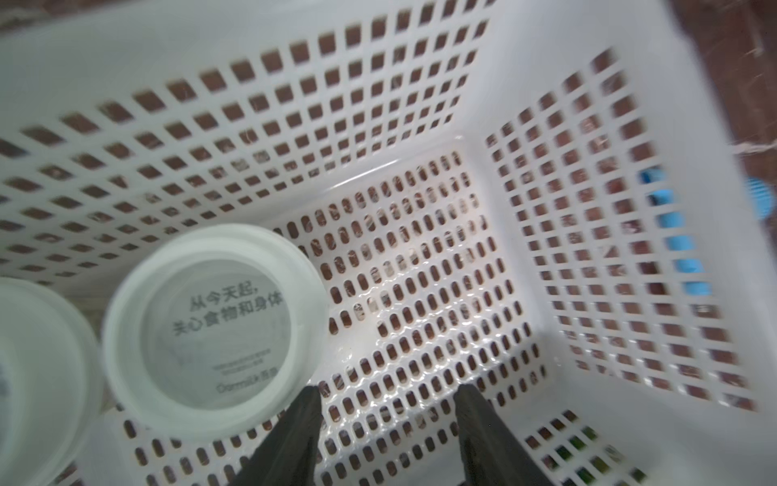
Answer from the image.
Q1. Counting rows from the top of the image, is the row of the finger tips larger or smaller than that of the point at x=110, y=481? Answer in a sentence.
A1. The row number is smaller for the finger tips.

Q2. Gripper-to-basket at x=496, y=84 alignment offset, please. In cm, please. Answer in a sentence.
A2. I'd say 6.3 cm to the right and 9.3 cm up.

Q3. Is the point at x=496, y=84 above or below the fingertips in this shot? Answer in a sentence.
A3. In the shot, the point at x=496, y=84 is above the fingertips.

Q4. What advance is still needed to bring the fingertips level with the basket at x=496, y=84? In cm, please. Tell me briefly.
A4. Roughly 11.8 cm ahead of the tips.

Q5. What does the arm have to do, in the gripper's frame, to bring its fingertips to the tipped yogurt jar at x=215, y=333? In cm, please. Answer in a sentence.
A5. Move the gripper 6.1 cm to the left, 1.7 cm up and 1.0 cm forward.

